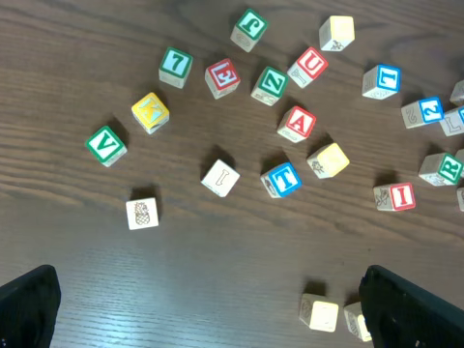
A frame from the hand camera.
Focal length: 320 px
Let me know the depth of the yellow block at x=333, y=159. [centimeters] 36.1 cm
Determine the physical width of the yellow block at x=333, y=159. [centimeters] 2.9 cm
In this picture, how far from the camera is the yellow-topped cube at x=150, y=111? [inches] 13.3 in
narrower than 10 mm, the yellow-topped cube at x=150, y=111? No
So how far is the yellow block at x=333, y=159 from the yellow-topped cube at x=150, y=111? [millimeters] 213 mm
